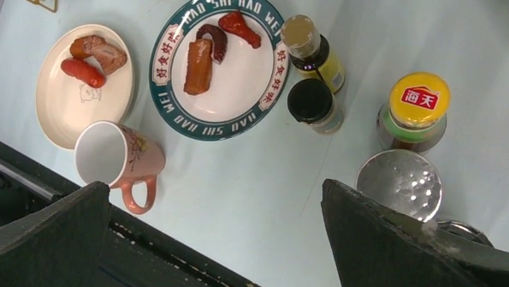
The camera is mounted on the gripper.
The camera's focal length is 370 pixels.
In terms of distance from the viewer, the mug is, compared with the yellow cap at (420, 91), farther.
If the robot picked up the mug, it would carry it to the dark-lidded jar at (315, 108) by moving it to the right in the frame.
Vertical direction in the photo, the yellow cap at (420, 91) to the mug: down.
the depth move for the yellow cap at (420, 91) to reach the dark-lidded jar, relative to the camera, is farther
